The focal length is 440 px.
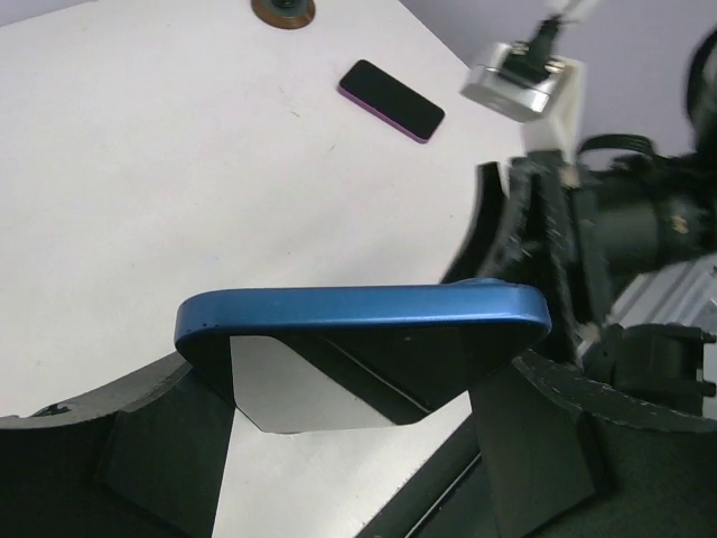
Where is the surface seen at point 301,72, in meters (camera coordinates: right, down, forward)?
(-0.081, -0.278, 0.596)

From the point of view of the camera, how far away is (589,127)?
2.089 ft

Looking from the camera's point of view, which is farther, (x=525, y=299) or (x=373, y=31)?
(x=373, y=31)

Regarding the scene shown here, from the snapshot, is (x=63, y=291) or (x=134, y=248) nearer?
(x=63, y=291)

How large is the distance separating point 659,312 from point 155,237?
62.2 cm

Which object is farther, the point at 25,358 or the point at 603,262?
the point at 25,358

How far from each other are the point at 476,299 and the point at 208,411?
0.234 ft

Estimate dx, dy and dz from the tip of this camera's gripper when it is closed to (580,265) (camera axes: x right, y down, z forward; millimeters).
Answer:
(105, -22, 57)

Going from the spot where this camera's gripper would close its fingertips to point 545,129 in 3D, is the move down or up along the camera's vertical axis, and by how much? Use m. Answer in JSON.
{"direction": "up", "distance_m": 0.089}

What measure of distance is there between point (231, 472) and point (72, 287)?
0.235 m

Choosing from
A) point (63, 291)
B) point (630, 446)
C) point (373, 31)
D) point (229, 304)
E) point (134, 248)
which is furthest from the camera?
point (373, 31)

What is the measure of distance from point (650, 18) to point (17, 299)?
2.443ft

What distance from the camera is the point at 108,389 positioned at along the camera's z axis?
8.8 centimetres

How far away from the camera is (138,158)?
1.615 ft

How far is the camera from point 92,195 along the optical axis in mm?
464

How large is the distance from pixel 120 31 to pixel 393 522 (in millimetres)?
657

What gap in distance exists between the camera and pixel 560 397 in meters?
0.081

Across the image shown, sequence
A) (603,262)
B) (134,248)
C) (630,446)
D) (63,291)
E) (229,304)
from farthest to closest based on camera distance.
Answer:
(134,248), (63,291), (603,262), (229,304), (630,446)

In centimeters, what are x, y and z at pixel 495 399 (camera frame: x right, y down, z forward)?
(3.5, 3.2, 11.3)

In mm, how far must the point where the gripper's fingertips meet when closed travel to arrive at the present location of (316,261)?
346

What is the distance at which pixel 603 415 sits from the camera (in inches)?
2.69

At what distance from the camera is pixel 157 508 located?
8.2 cm

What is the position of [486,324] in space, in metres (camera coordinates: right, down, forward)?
(0.024, 0.009, 0.084)

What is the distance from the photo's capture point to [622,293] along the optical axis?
0.567 m

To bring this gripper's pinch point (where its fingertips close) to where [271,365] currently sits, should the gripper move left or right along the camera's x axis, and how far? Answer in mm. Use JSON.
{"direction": "left", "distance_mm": 18}

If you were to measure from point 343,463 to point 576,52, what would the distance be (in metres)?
0.599

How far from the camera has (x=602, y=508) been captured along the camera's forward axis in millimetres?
65
